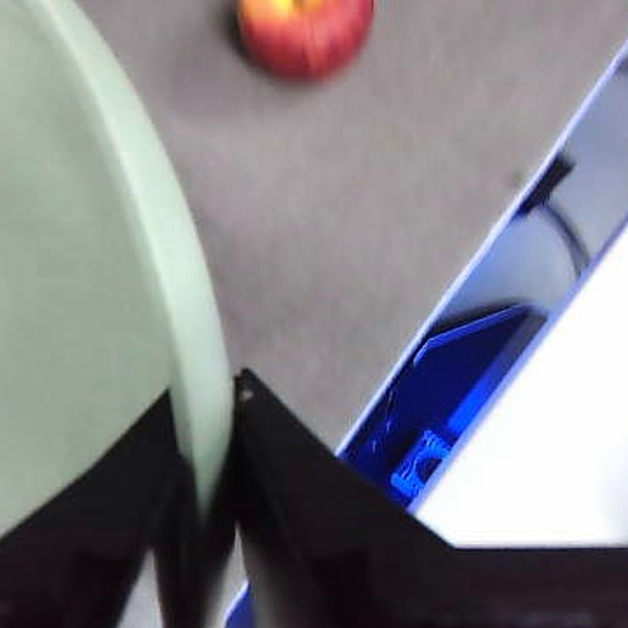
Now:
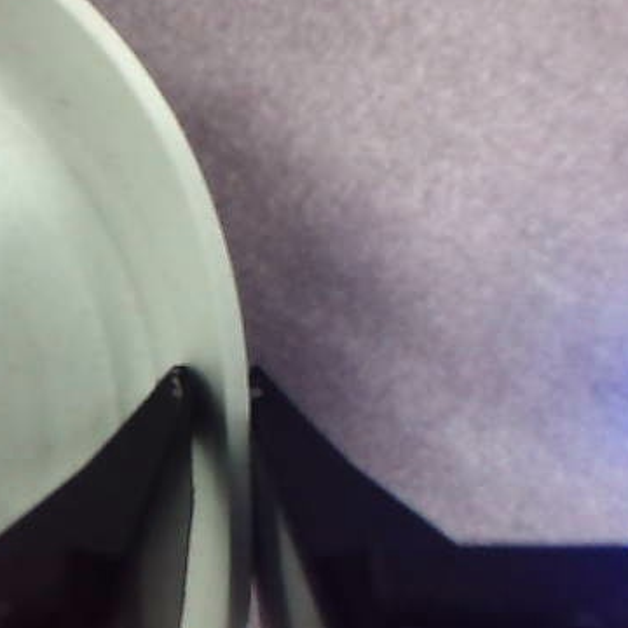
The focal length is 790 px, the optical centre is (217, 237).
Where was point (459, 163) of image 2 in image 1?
[392, 212]
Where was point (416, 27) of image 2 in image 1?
[376, 168]
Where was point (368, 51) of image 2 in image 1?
[360, 176]
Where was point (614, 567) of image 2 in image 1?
on the gripper
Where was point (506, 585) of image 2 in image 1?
on the gripper
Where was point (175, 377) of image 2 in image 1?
on the gripper
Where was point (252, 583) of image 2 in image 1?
on the gripper
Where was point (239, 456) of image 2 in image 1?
on the gripper
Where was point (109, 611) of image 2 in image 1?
on the gripper
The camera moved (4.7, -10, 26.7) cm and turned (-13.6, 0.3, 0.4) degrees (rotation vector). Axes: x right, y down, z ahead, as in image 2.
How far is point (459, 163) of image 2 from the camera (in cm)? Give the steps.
Same point in image 1: (392, 212)
Lens distortion: small
Without the rotation = (392, 212) rotated by (13.6, -0.3, -0.4) degrees = (393, 18)
Shift in y = 18 - 163 = -145 px
Pixels from centre = 18 - 237 = -219 px
Depth = (focal length * move down - pixels from centre * move ahead) / shift = (790 * (-10) - (-219) * 26.7) / (-145) = (-7900 - (-5847.3)) / (-145) = -2052.7 / (-145) = 14.2 cm
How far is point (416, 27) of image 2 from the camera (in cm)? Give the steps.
Same point in image 1: (376, 168)
Lens distortion: small
Without the rotation = (376, 168) rotated by (13.6, -0.3, -0.4) degrees = (379, -30)
Shift in y = -30 - 27 = -57 px
Pixels from centre = -30 - 237 = -267 px
Depth = (focal length * move down - pixels from centre * move ahead) / shift = (790 * (-10) - (-267) * 26.7) / (-57) = (-7900 - (-7128.9)) / (-57) = -771.1 / (-57) = 13.5 cm
